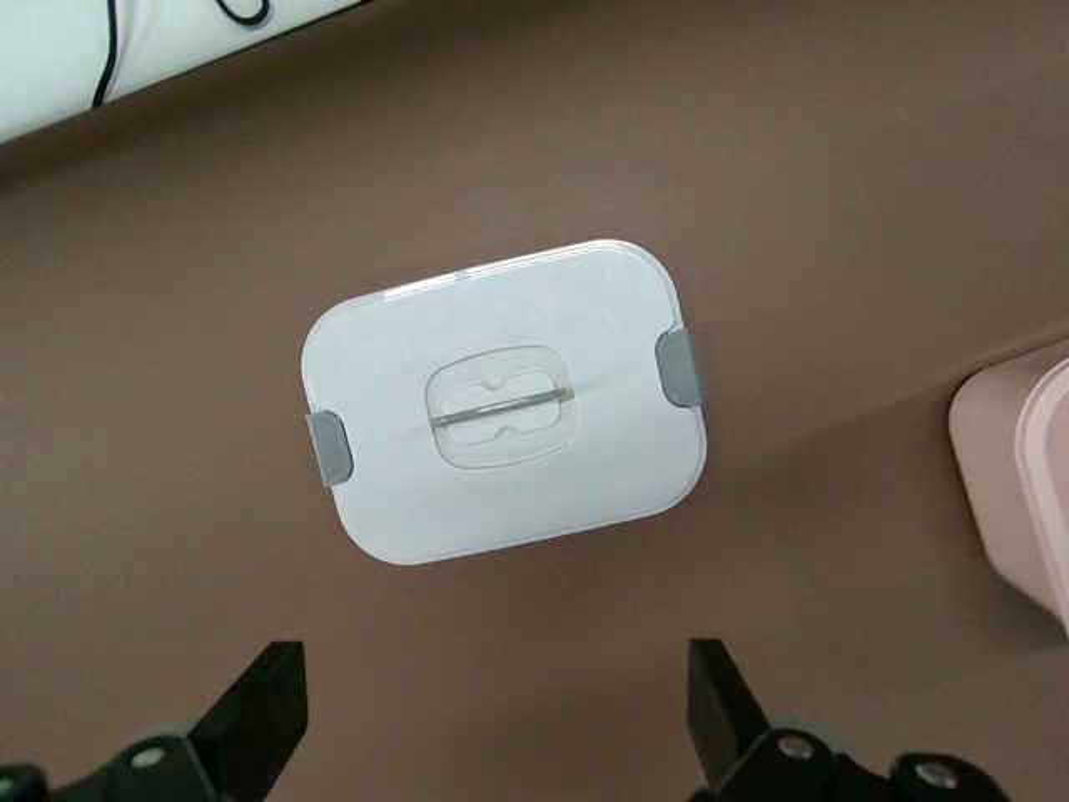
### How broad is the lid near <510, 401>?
Edge to edge, the lid near <510, 401> spans 32.7 cm.

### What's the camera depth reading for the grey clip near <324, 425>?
In this image, the depth of the grey clip near <324, 425> is roughly 55.5 cm.

